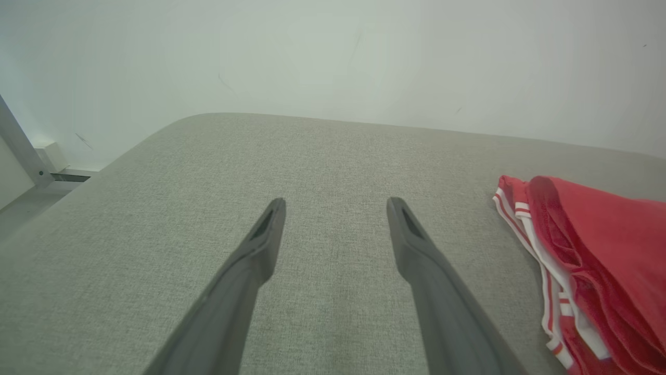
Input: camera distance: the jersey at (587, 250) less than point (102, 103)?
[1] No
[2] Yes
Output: 2
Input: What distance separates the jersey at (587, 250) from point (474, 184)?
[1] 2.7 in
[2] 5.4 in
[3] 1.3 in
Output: 2
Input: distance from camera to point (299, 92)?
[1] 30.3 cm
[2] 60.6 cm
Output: 2
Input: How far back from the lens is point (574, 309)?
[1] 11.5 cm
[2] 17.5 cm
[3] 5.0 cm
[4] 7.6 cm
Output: 2
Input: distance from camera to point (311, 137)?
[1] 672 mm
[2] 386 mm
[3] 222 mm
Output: 2
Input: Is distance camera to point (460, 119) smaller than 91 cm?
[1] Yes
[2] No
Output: 1
